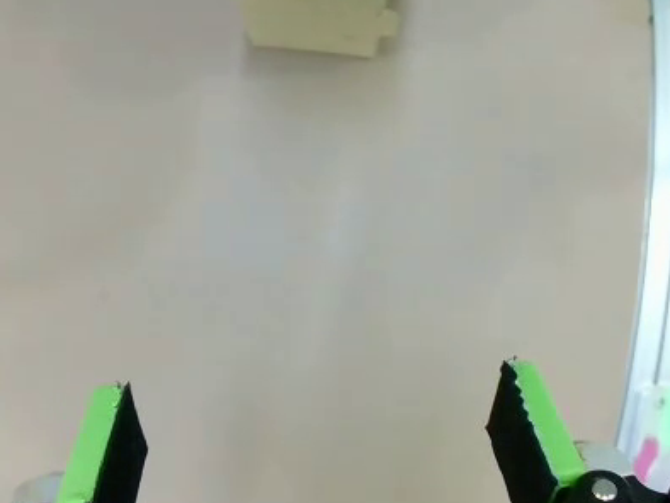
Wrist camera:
Operator: Say the depth of point (x=203, y=26). Reply in plain English.
Robot: As far as I can tell, point (x=203, y=26) is 39.3 centimeters from the camera.
Operator: Need depth of point (x=58, y=45) from the camera. Reply in plain English.
Robot: The range from the camera to point (x=58, y=45) is 39.2 centimeters.
Operator: Measure the straight-line distance from point (x=152, y=286) to point (x=138, y=211). Reply in plain English.
Robot: The estimated distance from point (x=138, y=211) to point (x=152, y=286) is 4.9 centimeters.
Operator: How far is point (x=550, y=90) away from point (x=58, y=45)? Reply in plain English.
Robot: The straight-line distance between point (x=550, y=90) and point (x=58, y=45) is 34.3 centimeters.
Operator: I want to know how far point (x=550, y=90) is from the camera. Reply in plain English.
Robot: The depth at point (x=550, y=90) is 38.8 centimeters.
